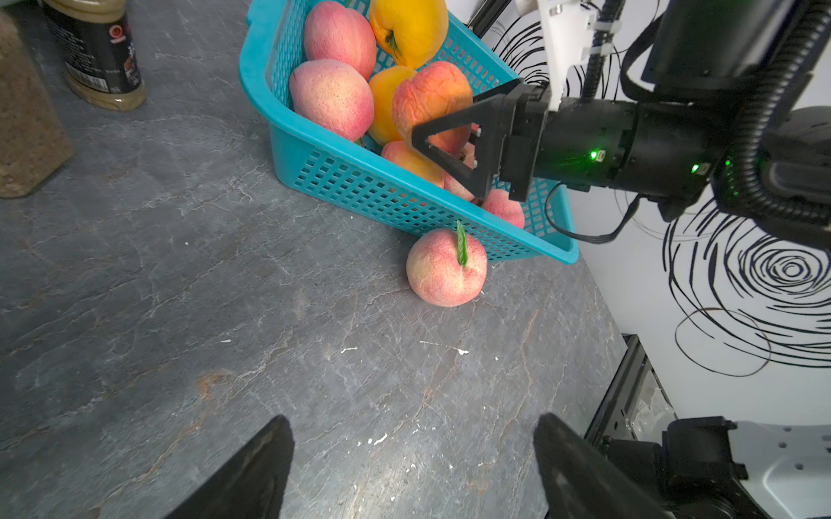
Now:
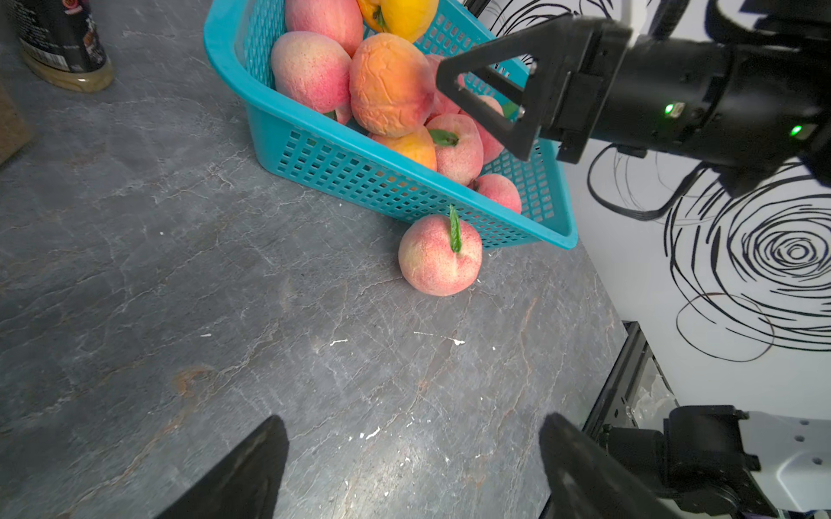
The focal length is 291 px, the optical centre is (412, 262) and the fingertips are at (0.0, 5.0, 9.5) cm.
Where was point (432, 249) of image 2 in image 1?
[439, 262]
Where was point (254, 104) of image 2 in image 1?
[278, 126]
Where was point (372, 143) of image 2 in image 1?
[385, 163]
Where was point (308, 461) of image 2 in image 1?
[319, 464]
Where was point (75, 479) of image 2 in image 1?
[105, 475]
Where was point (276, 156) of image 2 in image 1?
[294, 172]
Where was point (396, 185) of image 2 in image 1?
[406, 201]
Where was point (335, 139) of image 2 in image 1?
[351, 159]
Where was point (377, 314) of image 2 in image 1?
[385, 323]
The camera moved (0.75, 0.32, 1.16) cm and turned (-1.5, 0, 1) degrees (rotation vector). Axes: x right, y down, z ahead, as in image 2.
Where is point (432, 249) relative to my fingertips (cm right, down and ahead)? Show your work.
Same point in image 1: (439, 262)
Lens distortion: small
Corrected for the turn = (439, 262) rotated by (1.5, 0, -1) degrees = (439, 254)
Parallax in x = 439 - 432 = 7 px, too small to triangulate
Depth by eye ≈ 25.0 cm
Right of the camera = (x - centre x) × depth / focal length = (432 - 412) × 25.0 / 291 = 1.7 cm
Down from the camera = (y - centre y) × depth / focal length = (249 - 262) × 25.0 / 291 = -1.1 cm
From the fingertips = (right, down, depth) - fingertips = (1.7, -1.1, 25.0) - (0.0, 5.0, 9.5) = (1.7, -6.1, 15.5) cm
If I closed now, would that point be between the fingertips? no
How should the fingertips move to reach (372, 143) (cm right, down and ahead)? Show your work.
Same point in image 1: (385, 163)
Lens distortion: small
Corrected for the turn = (385, 163) rotated by (1.5, 0, -1) degrees = (383, 155)
Parallax in y = 155 - 143 = 12 px
Pixels from centre = 155 - 262 = -107 px
Depth = (focal length × move down - pixels from centre × move ahead) / parallax = (291 × 0.32 - (-107) × 1.16) / 12 = (93.12 - (-124.12)) / 12 = 217.24 / 12 = 18.1 cm
Right of the camera ≈ -2.5 cm
Down from the camera ≈ -6.9 cm
From the fingertips = (right, down, depth) - fingertips = (-2.5, -6.9, 18.1) - (0.0, 5.0, 9.5) = (-2.5, -11.9, 8.6) cm
If I closed now, would that point be between the fingertips? no
